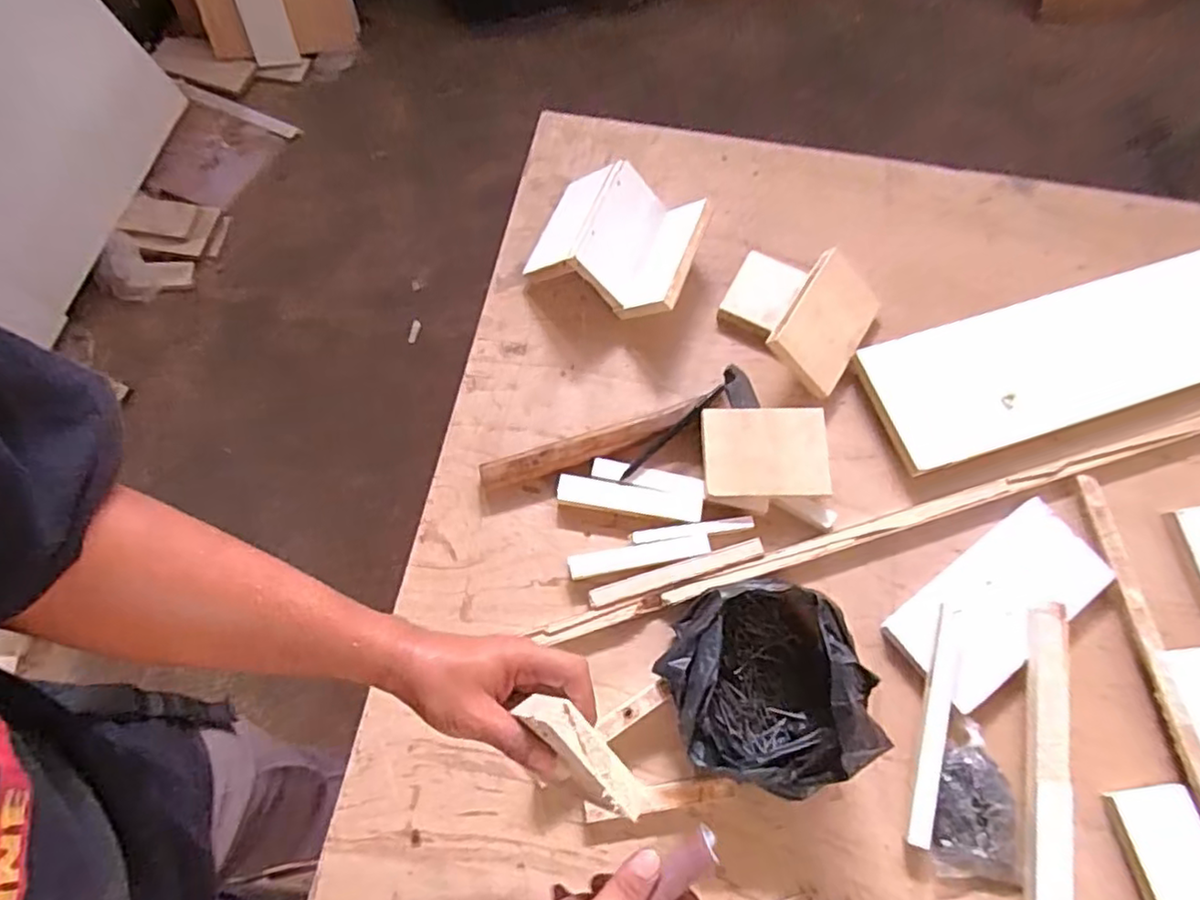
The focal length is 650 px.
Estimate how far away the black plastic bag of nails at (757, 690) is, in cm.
58.4
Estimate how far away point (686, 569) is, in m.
0.657
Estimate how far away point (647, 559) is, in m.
0.664
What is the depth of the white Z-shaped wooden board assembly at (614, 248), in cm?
77.5
